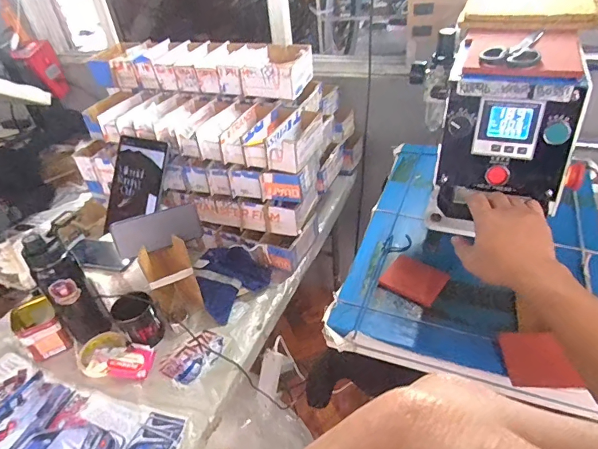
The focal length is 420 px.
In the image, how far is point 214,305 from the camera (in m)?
0.974

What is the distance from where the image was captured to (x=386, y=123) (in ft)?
4.500

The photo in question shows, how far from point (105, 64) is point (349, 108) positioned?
2.541ft

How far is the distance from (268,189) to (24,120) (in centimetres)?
169.1

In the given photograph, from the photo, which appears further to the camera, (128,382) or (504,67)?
(128,382)

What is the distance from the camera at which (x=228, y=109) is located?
1.096m

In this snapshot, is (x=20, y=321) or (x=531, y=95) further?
(x=20, y=321)

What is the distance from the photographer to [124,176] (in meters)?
1.071

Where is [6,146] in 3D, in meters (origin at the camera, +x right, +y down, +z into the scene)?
(-1.275, -0.338, 1.814)

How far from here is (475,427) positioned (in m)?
0.069

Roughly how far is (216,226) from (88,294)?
0.341m

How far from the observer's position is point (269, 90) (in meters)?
1.075

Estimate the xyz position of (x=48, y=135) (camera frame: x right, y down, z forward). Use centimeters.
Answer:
(-121.3, -42.9, 201.7)

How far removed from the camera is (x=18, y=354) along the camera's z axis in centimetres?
93.4

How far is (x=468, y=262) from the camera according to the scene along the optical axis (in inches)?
20.09

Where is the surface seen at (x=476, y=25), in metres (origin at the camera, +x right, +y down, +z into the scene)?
(0.294, -0.329, 0.689)

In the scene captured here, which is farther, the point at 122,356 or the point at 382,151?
the point at 382,151

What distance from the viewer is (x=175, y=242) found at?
88.9cm

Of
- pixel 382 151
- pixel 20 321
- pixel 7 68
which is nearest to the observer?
pixel 20 321

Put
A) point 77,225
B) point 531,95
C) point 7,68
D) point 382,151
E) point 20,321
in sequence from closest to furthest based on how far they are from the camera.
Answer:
point 531,95 < point 20,321 < point 77,225 < point 382,151 < point 7,68

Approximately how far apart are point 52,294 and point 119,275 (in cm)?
14.7

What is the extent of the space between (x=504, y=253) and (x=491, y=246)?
0.056 ft

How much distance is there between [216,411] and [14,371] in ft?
1.567
